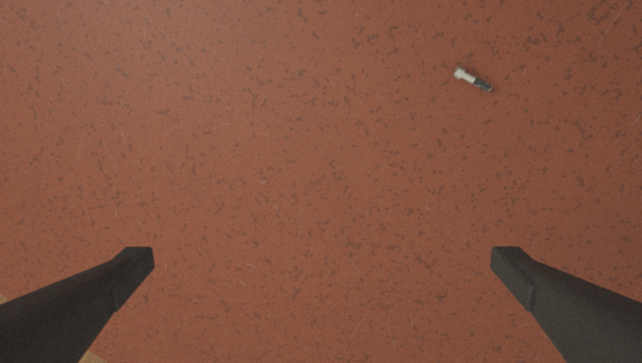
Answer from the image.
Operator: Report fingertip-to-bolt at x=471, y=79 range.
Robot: 7 inches
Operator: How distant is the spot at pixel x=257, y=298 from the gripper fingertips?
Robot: 9 inches
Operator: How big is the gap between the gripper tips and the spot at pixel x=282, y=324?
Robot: 9 inches
